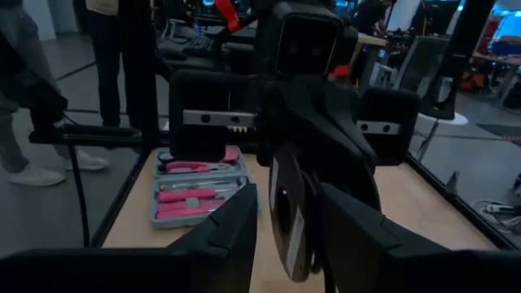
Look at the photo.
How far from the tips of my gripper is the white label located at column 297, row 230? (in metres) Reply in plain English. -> My estimate: 0.023 meters.
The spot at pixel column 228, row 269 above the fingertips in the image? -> No.
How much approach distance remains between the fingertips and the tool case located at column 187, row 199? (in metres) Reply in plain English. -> 0.347 meters from the fingertips.
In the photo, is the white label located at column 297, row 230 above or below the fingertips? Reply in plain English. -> The white label located at column 297, row 230 appears below the fingertips in the photo.
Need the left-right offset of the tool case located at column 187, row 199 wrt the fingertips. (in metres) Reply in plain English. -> Maybe 0.157 meters to the left.
